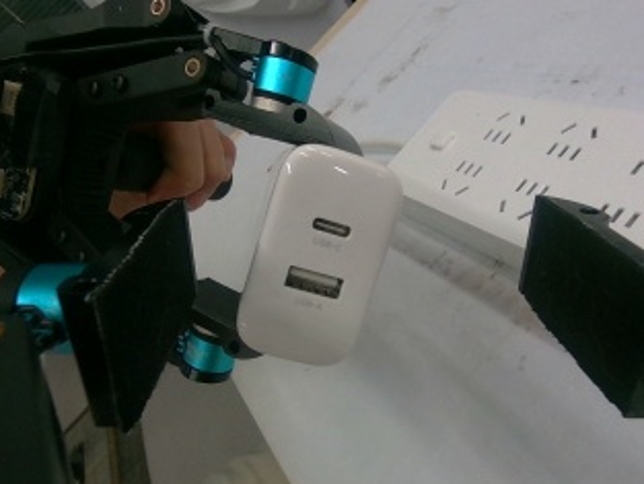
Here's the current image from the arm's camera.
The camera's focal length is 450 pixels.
length (the white charger): 1.8 inches
the white charger - width: 1.0 inches
